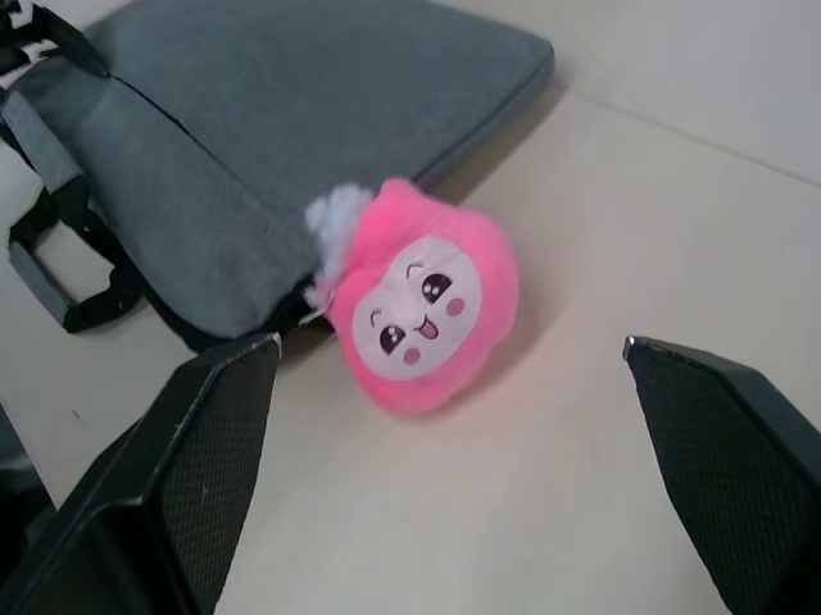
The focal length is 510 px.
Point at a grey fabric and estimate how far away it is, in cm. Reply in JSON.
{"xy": [280, 101], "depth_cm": 29.7}
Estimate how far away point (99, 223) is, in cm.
27.9
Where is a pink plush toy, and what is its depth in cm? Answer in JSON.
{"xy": [417, 288], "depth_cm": 20.3}
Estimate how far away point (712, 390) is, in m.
0.07
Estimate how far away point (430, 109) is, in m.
0.28
